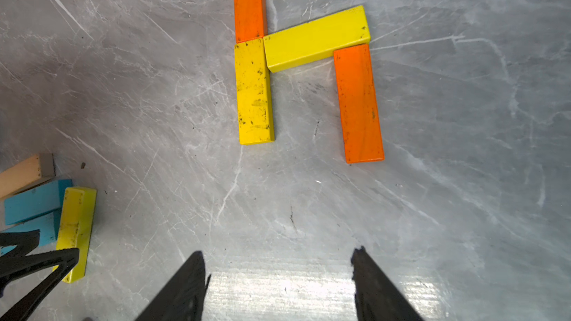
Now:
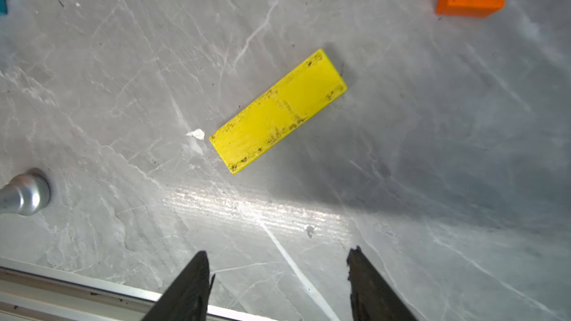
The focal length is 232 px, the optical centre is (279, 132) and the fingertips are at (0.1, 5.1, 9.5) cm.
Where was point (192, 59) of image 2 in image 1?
[189, 218]
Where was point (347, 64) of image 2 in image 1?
[294, 206]
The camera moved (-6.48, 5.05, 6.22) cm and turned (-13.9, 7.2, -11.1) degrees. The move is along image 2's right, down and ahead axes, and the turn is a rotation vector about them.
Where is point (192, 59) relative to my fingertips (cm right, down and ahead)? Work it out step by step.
Same point in image 1: (189, 218)
Lens distortion: small, but non-square pixels can throw off triangulation
Estimated depth ≈ 16.5 cm
Right of the camera ≈ -6.2 cm
Down from the camera ≈ -4.8 cm
Offset = (right, down, depth) - fingertips = (-6.2, -4.8, 16.5) - (0.1, 5.1, 9.5) = (-6.3, -9.9, 7.0) cm
Between the fingers? no
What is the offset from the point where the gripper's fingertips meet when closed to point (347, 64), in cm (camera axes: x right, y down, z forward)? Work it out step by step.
Same point in image 1: (294, 206)
Lens distortion: small
Corrected for the turn = (294, 206) rotated by (13.9, -7.2, 11.1) degrees = (256, 146)
Disparity in x = 256 - 347 = -91 px
Pixels from centre = 256 - 279 = -23 px
Depth = (focal length · move right - pixels from centre · move ahead) / disparity = (232 · (-6.48) - (-23) · 6.22) / (-91) = (-1503.36 - (-143.06)) / (-91) = -1360.3 / (-91) = 14.9 cm
Right of the camera ≈ 4.4 cm
Down from the camera ≈ -4.1 cm
Offset = (right, down, depth) - fingertips = (4.4, -4.1, 14.9) - (0.1, 5.1, 9.5) = (4.3, -9.2, 5.4) cm
Between the fingers? no
